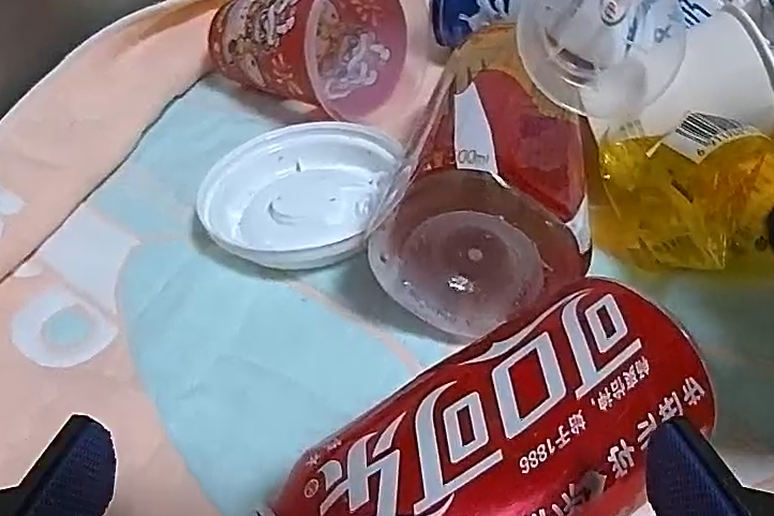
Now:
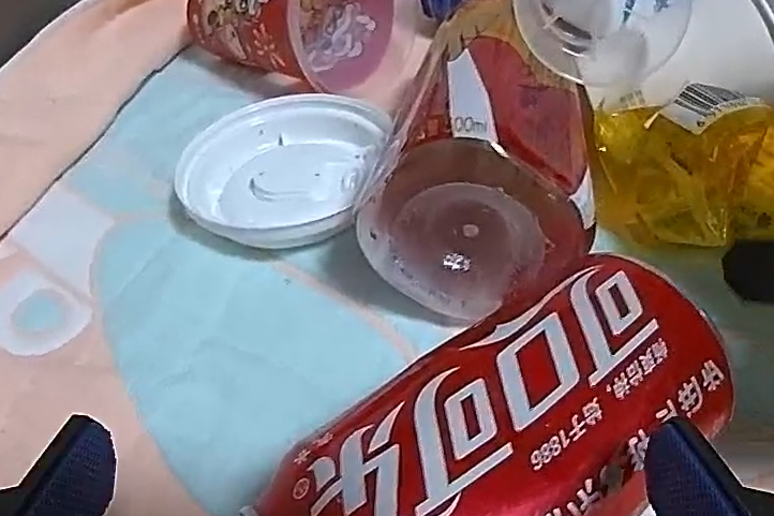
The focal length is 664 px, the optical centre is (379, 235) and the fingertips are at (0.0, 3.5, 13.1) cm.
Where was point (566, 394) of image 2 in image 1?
[553, 406]
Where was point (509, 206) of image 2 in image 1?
[510, 233]
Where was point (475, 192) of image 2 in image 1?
[478, 220]
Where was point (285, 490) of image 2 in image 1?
[297, 490]
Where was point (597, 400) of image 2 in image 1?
[582, 412]
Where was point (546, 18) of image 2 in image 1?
[550, 50]
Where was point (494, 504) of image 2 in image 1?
[484, 504]
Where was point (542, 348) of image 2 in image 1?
[534, 364]
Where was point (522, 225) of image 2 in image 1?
[522, 251]
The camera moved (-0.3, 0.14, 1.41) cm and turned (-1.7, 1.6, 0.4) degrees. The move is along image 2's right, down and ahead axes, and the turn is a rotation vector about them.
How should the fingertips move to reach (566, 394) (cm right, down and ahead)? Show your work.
In image 1: (553, 406)
Lens distortion: small
Corrected for the turn = (553, 406) rotated by (1.7, -1.6, -0.4) degrees = (533, 383)
Parallax in x = 533 - 566 = -33 px
Pixels from centre = 533 - 379 = 154 px
Depth = (focal length · move right - pixels from centre · move ahead) / parallax = (664 · (-0.3) - 154 · 1.41) / (-33) = (-199.2 - 217.14) / (-33) = -416.34 / (-33) = 12.6 cm
Right of the camera ≈ 3.7 cm
Down from the camera ≈ 3.2 cm
Offset = (right, down, depth) - fingertips = (3.7, 3.2, 12.6) - (0.0, 3.5, 13.1) = (3.7, -0.3, -0.5) cm
Is that point where the fingertips would close? maybe
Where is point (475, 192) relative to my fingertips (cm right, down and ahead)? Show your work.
In image 1: (478, 220)
Lens distortion: small
Corrected for the turn = (478, 220) rotated by (1.7, -1.6, -0.4) degrees = (459, 200)
Parallax in x = 459 - 475 = -16 px
Pixels from centre = 459 - 379 = 80 px
Depth = (focal length · move right - pixels from centre · move ahead) / parallax = (664 · (-0.3) - 80 · 1.41) / (-16) = (-199.2 - 112.8) / (-16) = -312 / (-16) = 19.5 cm
Right of the camera = (x - centre x) · depth / focal length = (475 - 379) · 19.5 / 664 = 2.8 cm
Down from the camera = (y - centre y) · depth / focal length = (192 - 235) · 19.5 / 664 = -1.3 cm
Offset = (right, down, depth) - fingertips = (2.8, -1.3, 19.5) - (0.0, 3.5, 13.1) = (2.8, -4.8, 6.4) cm
Is that point where the fingertips would close? no
